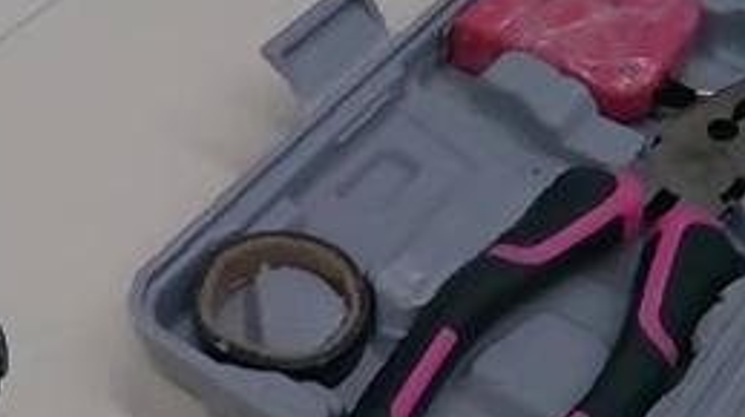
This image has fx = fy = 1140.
Prompt: Once the photo is flipped top to bottom, which side of the frame holds the dark tape roll, right or left?
Response: left

Prompt: What sign is the dark tape roll's horizontal offset from centre if leftward counts as positive, negative or positive?
Response: positive

